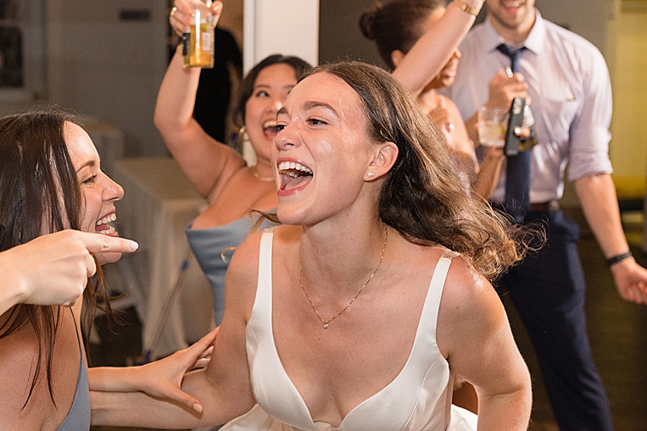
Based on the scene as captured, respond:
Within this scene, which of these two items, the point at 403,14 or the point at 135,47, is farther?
the point at 135,47

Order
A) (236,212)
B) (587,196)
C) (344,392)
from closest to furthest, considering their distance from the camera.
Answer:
1. (344,392)
2. (236,212)
3. (587,196)

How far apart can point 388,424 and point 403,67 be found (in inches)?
46.9

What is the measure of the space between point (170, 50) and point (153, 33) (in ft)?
2.35

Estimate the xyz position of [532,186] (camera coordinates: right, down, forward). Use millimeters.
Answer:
(623, -86, 3208)

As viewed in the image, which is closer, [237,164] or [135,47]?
[237,164]

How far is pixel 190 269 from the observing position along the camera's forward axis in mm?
2903

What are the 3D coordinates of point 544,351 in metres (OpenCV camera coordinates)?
(0.63, 0.39, 3.07)

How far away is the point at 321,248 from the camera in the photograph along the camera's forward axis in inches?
74.9

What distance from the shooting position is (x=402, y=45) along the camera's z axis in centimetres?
314

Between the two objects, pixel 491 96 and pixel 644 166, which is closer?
pixel 491 96

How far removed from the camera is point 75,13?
34.5 feet

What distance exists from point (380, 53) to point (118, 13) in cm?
782

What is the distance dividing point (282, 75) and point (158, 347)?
114 cm

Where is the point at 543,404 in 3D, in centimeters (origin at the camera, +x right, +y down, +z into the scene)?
(92, 80, 450)

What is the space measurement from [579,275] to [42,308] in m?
1.90

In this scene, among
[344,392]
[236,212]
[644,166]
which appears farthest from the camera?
[644,166]

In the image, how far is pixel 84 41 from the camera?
34.6 feet

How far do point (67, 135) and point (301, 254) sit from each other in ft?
1.77

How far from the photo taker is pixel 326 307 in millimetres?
1917

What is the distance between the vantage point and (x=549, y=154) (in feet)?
10.7

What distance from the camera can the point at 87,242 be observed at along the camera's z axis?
1.12 meters

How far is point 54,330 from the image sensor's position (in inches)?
64.9
